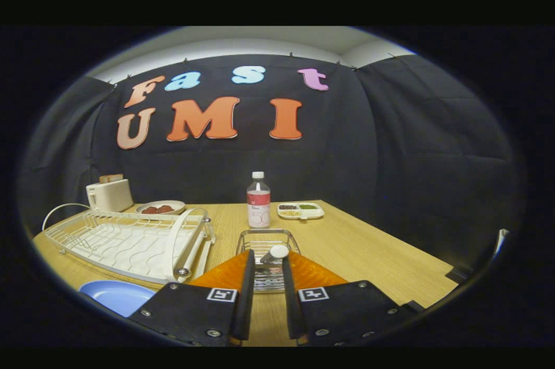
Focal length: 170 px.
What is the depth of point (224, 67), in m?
0.63
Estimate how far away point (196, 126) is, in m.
0.69
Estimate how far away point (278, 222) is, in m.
0.53
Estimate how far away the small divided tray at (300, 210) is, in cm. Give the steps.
Real size ~ 17.6 cm
Opposite edges: (276, 211), (323, 211)
Size in pixels = 323 - 276 = 47 px
Distance from the camera = focal length * real size / size in pixels = 170 * 17.6 / 47 = 63.7 cm
